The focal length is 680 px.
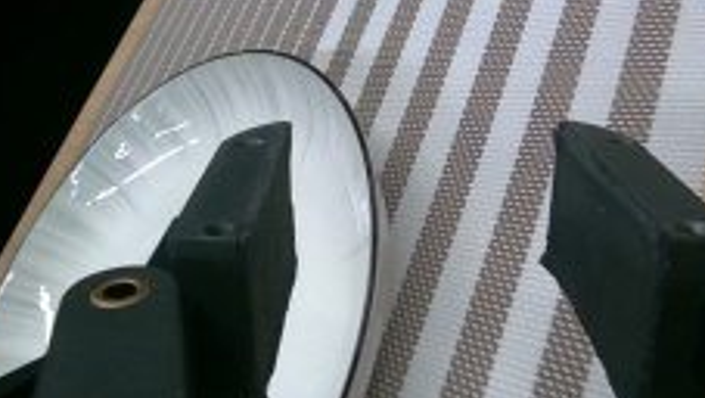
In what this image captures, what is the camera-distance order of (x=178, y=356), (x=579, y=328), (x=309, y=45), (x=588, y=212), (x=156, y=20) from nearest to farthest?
(x=178, y=356)
(x=588, y=212)
(x=579, y=328)
(x=309, y=45)
(x=156, y=20)

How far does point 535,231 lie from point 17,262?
0.201m

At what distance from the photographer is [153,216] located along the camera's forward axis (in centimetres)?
26.7

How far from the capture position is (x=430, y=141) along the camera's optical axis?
20.6 centimetres

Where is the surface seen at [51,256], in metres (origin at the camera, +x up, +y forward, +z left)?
(-0.022, 0.267, 0.117)

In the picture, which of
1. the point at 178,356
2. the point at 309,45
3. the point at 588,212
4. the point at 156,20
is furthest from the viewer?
the point at 156,20

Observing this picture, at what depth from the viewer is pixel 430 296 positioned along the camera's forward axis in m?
0.183

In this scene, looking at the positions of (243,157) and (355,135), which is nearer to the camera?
(243,157)

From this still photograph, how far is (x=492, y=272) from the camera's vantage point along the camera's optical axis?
0.175 m

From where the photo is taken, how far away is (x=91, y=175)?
10.69 inches

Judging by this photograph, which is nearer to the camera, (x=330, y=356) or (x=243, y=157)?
(x=243, y=157)

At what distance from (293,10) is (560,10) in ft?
0.420

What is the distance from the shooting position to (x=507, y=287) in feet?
0.559

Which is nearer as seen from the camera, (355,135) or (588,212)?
(588,212)

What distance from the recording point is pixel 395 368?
0.593ft

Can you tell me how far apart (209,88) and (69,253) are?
0.086 metres

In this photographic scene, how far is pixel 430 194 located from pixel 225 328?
0.127 meters

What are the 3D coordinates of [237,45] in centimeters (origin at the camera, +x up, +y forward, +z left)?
(7.0, 30.3, 5.2)

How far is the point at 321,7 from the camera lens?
0.274 meters

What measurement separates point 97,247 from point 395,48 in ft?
0.456

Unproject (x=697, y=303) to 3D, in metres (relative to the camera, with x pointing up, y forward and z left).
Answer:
(-0.011, 0.072, -0.037)

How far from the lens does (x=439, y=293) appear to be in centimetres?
18.2
